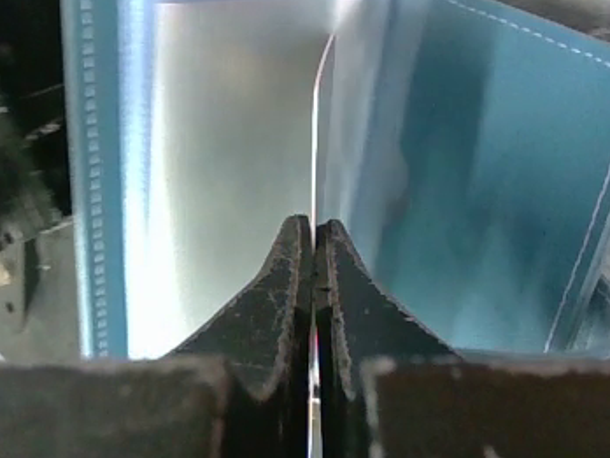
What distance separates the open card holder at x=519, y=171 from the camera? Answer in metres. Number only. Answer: 0.138
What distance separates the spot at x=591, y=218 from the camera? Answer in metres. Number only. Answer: 0.126
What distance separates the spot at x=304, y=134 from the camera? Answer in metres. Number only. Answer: 0.162
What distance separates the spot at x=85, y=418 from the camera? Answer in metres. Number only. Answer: 0.034
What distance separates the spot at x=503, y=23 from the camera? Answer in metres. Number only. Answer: 0.136
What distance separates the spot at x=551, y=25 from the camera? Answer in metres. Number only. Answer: 0.130
